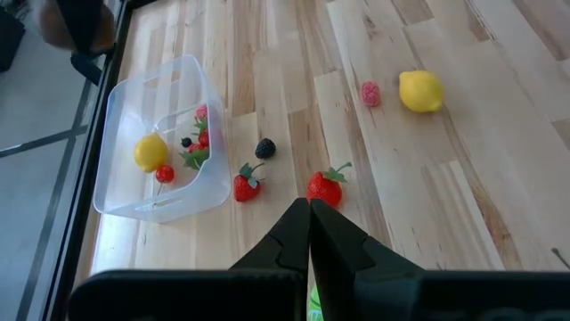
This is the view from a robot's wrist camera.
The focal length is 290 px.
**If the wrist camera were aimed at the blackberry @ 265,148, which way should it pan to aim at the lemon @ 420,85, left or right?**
Right.

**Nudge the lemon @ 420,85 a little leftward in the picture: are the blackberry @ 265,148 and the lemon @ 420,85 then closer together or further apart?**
Closer together.

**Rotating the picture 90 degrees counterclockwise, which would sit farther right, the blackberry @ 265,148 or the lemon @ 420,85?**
The blackberry.

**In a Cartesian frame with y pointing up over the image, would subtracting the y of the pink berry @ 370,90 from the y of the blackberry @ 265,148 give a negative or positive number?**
Negative.

